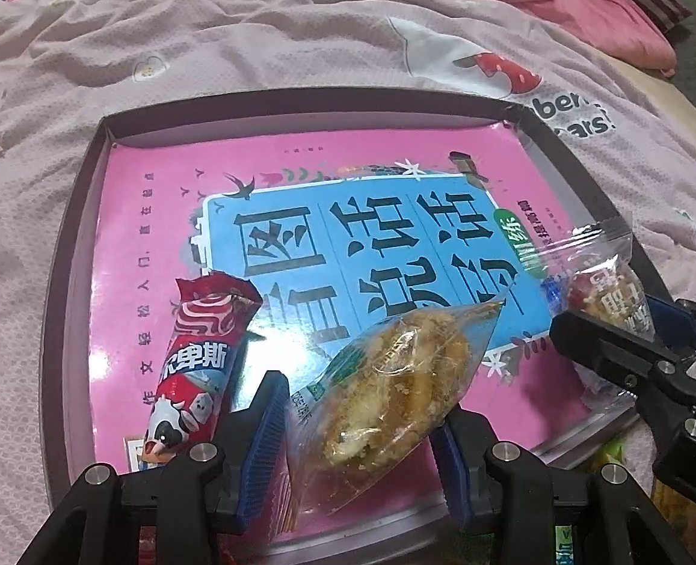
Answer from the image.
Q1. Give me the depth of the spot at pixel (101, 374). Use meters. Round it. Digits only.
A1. 0.12

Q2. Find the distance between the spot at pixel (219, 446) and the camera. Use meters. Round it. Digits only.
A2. 0.08

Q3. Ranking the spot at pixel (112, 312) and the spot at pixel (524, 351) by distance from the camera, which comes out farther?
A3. spot at pixel (524, 351)

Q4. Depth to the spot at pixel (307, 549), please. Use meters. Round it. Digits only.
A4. 0.10

